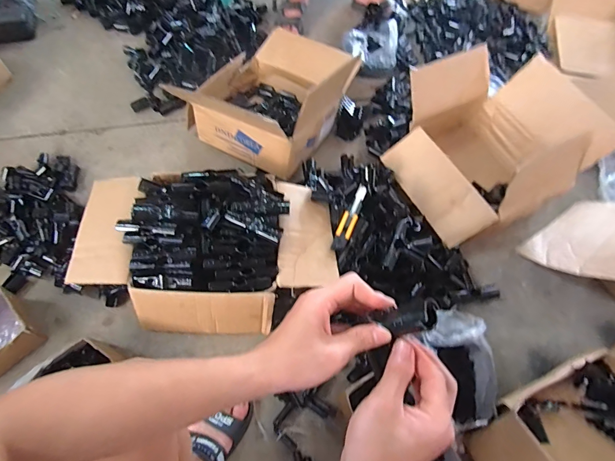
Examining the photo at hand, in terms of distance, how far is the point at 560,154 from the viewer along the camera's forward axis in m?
0.930

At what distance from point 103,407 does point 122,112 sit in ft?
3.378

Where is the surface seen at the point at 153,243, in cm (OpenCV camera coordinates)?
(-32.3, 2.7, 69.2)

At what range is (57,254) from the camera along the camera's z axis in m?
0.800

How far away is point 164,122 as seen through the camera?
3.456 feet

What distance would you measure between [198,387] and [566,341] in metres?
0.972

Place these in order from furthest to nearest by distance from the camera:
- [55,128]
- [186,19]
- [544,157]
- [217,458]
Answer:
1. [186,19]
2. [55,128]
3. [544,157]
4. [217,458]

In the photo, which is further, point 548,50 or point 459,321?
point 548,50

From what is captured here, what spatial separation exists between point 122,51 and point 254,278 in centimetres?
101.0

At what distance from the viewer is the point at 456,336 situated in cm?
74.9

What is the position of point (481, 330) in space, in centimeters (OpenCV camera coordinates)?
(35.4, 20.7, 76.0)

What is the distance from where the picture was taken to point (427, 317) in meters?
0.318

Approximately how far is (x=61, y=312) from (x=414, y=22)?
1.578m

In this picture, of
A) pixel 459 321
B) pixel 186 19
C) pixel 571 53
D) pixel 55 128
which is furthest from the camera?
pixel 571 53

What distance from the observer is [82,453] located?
275 mm

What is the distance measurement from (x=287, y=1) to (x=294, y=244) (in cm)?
110.5

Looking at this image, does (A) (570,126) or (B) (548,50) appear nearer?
(A) (570,126)

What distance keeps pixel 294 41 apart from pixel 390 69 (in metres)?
0.360

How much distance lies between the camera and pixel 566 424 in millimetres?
756

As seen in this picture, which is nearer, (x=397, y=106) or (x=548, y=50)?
(x=397, y=106)

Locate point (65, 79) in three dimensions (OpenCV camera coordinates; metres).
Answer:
(-0.824, -0.514, 1.096)

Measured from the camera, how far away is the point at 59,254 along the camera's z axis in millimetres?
800

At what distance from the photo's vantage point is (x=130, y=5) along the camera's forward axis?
3.968 feet
